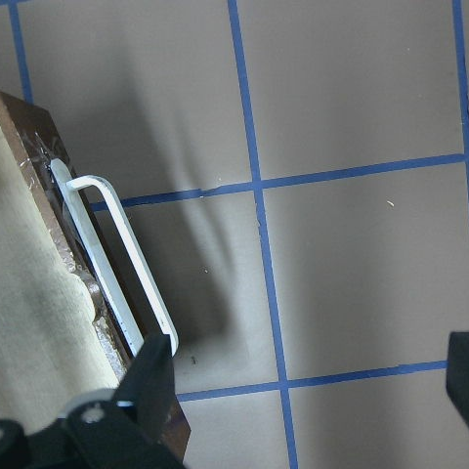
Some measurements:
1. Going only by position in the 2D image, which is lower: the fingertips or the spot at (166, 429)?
The spot at (166, 429).
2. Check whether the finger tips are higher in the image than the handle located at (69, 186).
No.
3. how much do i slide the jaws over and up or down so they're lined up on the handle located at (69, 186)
Left: 18.0 cm / up: 3.3 cm.
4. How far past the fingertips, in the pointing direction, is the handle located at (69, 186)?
21.0 cm.
